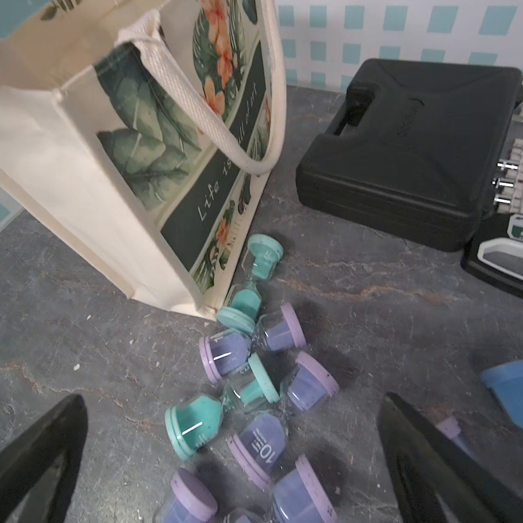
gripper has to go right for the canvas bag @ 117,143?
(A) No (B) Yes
A

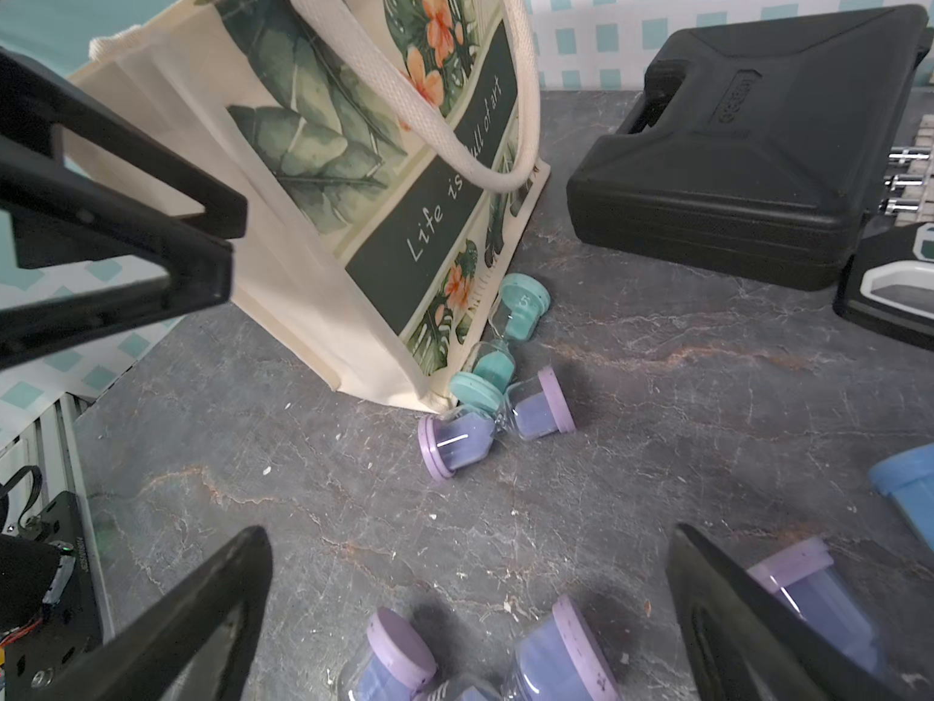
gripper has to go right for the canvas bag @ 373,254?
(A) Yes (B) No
B

